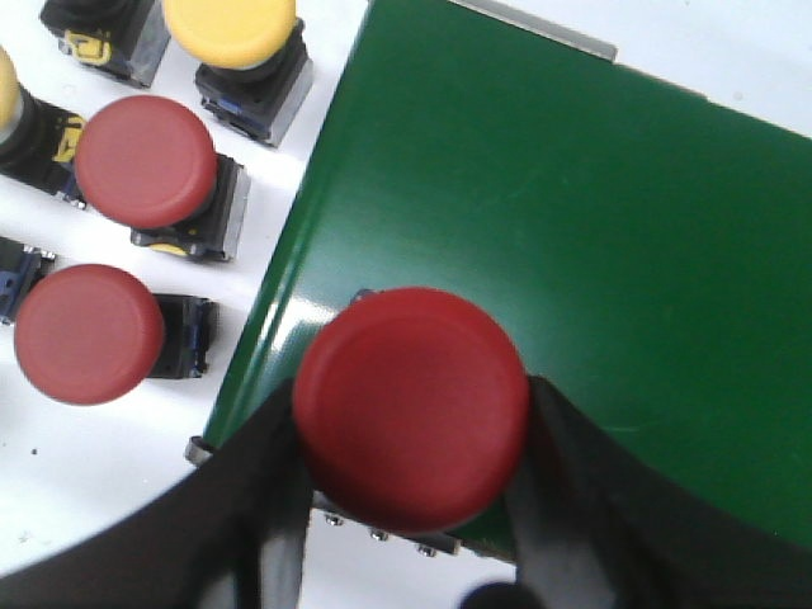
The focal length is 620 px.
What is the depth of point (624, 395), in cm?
18.5
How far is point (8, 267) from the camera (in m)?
0.213
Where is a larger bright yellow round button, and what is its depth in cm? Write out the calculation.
Position in the image: (232, 34)
Endpoints: (173, 34), (288, 34)
Apparent span = 288 - 173 = 115 px
Actual span ≈ 3.3 cm
Distance from the camera = focal length · actual span / apparent span = 620 · 3.3 / 115 = 17.8 cm
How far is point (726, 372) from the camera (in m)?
0.188
